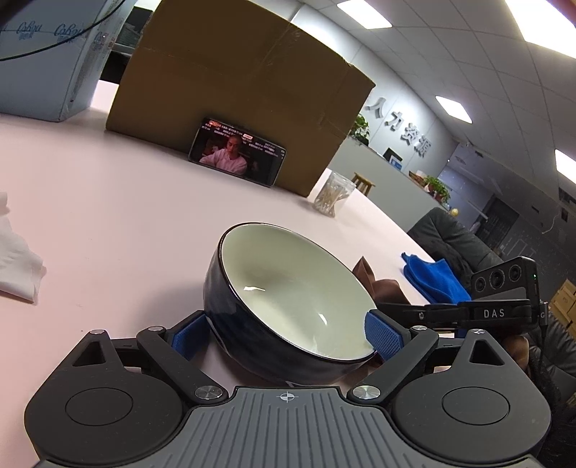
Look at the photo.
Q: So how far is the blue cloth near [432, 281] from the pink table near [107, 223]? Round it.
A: 53 centimeters
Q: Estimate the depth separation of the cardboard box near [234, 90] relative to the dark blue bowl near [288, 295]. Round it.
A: 18 centimeters
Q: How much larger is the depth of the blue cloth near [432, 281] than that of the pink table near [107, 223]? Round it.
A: 30 centimeters
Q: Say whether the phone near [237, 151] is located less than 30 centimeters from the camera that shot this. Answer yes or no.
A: No
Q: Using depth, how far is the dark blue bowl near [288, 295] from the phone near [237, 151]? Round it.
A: 31 centimeters
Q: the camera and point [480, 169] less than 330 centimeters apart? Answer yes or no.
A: No
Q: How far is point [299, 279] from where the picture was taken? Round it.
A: 20 centimeters
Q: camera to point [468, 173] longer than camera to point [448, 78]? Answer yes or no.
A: Yes
